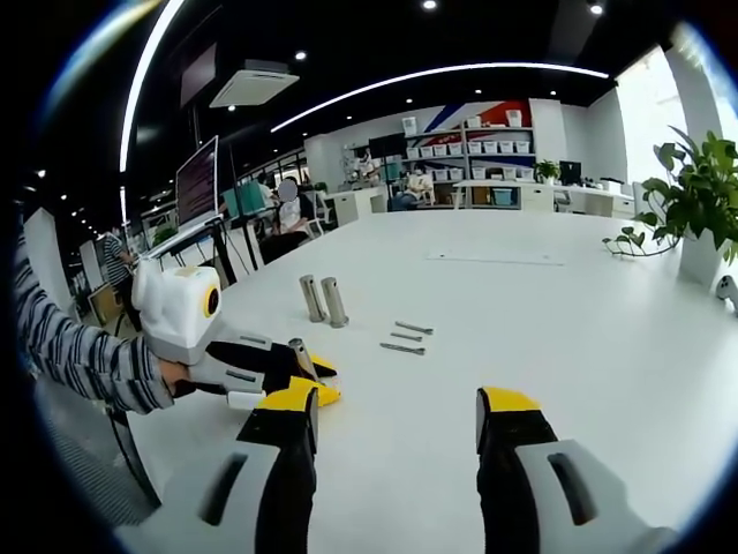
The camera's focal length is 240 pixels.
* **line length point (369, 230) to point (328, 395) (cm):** 69.5
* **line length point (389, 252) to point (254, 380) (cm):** 45.5
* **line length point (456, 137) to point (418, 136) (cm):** 87.4
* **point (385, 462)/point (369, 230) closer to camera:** point (385, 462)
